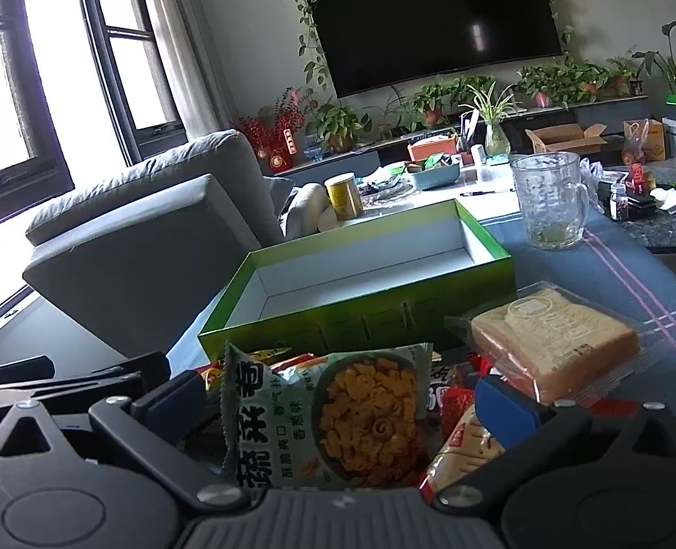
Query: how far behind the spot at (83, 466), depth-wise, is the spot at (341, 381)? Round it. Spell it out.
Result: Fifteen centimetres
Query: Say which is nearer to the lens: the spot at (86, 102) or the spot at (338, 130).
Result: The spot at (86, 102)
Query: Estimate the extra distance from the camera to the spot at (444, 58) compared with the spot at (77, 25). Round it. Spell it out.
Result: Eighty-three centimetres
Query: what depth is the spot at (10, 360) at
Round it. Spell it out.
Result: Eighty-eight centimetres
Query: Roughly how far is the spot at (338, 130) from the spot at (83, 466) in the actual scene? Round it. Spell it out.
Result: Two hundred fifty-two centimetres
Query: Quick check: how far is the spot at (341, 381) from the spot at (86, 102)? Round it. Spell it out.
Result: Two hundred three centimetres
